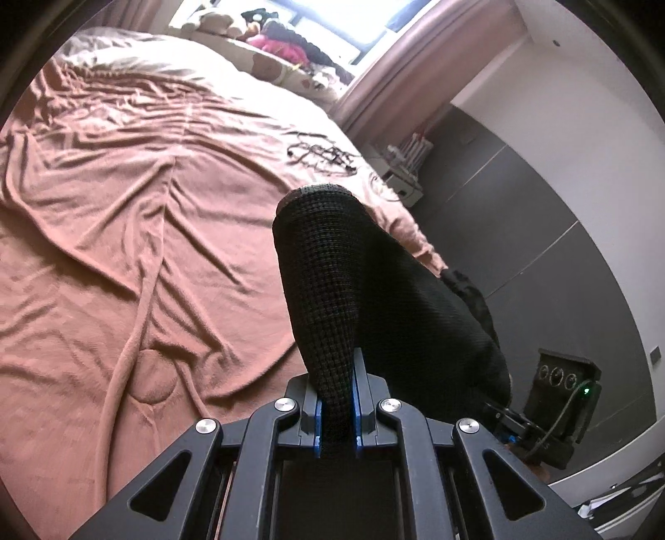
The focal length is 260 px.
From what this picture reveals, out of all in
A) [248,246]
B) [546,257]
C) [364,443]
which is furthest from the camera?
[546,257]

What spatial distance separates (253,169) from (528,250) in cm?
150.6

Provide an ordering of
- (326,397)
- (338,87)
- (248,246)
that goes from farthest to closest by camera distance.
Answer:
(338,87), (248,246), (326,397)

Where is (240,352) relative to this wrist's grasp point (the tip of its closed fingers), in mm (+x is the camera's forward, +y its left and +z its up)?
(116, 99, -34)

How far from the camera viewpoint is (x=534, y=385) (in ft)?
0.572

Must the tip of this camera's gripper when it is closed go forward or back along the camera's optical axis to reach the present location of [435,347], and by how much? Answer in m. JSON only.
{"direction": "forward", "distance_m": 0.030}

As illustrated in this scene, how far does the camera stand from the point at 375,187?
2.618 ft

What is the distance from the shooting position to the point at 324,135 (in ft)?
2.743

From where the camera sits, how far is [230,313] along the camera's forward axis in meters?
0.269

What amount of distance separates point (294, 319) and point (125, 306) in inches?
8.40

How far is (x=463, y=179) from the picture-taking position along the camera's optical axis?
57.90 inches

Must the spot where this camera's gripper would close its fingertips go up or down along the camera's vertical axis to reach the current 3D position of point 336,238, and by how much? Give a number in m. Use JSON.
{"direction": "up", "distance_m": 0.055}

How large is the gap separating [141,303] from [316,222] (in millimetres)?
213

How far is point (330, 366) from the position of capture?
0.318ft

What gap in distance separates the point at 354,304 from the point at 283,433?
60mm

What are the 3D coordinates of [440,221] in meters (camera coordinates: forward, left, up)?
(1.623, -0.732, 0.455)

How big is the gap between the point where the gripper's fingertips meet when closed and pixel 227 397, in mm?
148

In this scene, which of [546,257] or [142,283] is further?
[546,257]

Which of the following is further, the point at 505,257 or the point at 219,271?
the point at 505,257

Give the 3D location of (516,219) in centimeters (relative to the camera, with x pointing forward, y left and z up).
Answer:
(122.8, -111.2, 41.3)

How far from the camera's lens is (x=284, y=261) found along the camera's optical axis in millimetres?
109

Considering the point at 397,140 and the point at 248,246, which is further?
the point at 397,140

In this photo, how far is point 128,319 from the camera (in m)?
0.187

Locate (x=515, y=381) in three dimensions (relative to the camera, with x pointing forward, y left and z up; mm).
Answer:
(1200, -1110, -587)

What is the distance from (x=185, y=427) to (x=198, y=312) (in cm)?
12.1

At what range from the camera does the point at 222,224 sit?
34.1 centimetres

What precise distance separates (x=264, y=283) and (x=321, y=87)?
1516 mm
